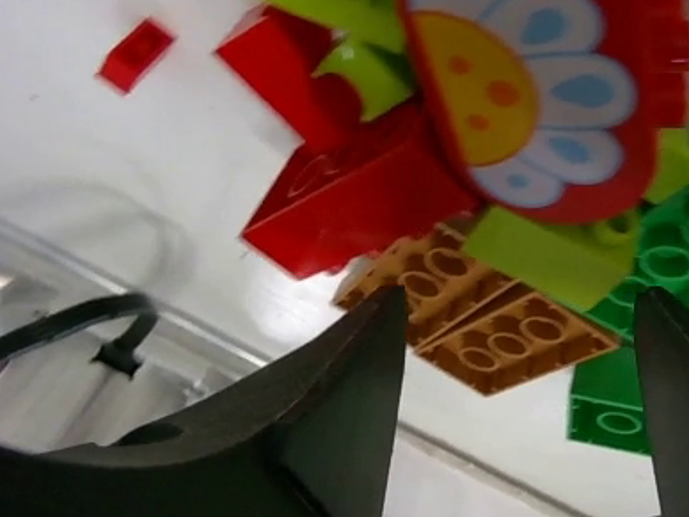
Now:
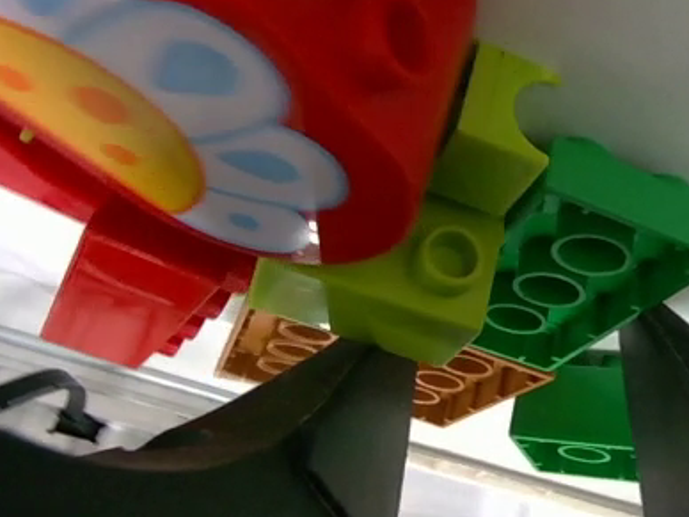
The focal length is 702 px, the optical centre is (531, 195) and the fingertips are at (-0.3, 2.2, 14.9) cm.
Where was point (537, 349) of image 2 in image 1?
[617, 316]
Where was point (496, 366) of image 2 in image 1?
[570, 333]
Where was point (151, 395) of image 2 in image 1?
[191, 343]
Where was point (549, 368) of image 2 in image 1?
[618, 336]
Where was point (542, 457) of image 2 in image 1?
[579, 424]
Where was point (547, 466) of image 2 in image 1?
[580, 435]
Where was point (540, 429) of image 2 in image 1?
[593, 391]
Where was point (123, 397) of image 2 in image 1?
[165, 340]
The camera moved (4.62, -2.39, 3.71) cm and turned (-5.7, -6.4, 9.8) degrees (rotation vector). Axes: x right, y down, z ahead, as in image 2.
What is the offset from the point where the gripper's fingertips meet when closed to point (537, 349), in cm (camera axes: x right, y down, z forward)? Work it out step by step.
Same point in image 1: (617, 316)
Lens distortion: small
Corrected for the turn = (617, 316) rotated by (5.7, 6.4, -9.8) degrees = (710, 224)
Parallax in x = 710 - 537 = 173 px
Pixels from centre = 710 - 531 = 179 px
Depth = (focal length * move right - pixels from centre * move ahead) / parallax = (702 * 4.62 - 179 * 3.71) / 173 = (3243.24 - 664.09) / 173 = 2579.15 / 173 = 14.9 cm
Right of the camera = (x - centre x) * depth / focal length = (537 - 531) * 14.9 / 702 = 0.1 cm
Down from the camera = (y - centre y) * depth / focal length = (349 - 195) * 14.9 / 702 = 3.3 cm
From the fingertips = (right, down, depth) - fingertips = (0.1, 3.3, 14.9) - (-0.3, 2.2, 14.9) = (0.4, 1.1, 0.0) cm
Between the fingers? yes
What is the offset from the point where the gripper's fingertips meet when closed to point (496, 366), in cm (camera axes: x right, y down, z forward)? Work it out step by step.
Same point in image 1: (570, 333)
Lens distortion: small
Corrected for the turn = (570, 333) rotated by (5.7, 6.4, -9.8) degrees = (665, 248)
Parallax in x = 665 - 496 = 169 px
Pixels from centre = 665 - 531 = 134 px
Depth = (focal length * move right - pixels from centre * move ahead) / parallax = (702 * 4.62 - 134 * 3.71) / 169 = (3243.24 - 497.14) / 169 = 2746.1 / 169 = 16.2 cm
Right of the camera = (x - centre x) * depth / focal length = (496 - 531) * 16.2 / 702 = -0.8 cm
Down from the camera = (y - centre y) * depth / focal length = (366 - 195) * 16.2 / 702 = 3.9 cm
From the fingertips = (right, down, depth) - fingertips = (-0.8, 3.9, 16.2) - (-0.3, 2.2, 14.9) = (-0.5, 1.7, 1.3) cm
Between the fingers? no
